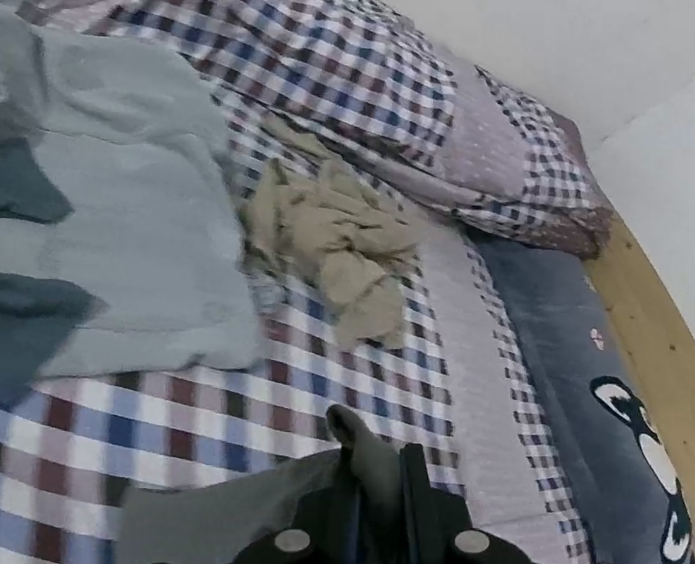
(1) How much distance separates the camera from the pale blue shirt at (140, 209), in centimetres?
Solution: 39.5
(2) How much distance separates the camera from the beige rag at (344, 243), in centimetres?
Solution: 52.6
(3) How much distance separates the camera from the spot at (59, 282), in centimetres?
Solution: 28.9
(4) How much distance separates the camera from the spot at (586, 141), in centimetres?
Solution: 138.0
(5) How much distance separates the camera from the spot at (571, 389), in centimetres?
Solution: 82.0
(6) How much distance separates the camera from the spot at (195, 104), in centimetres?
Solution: 45.4
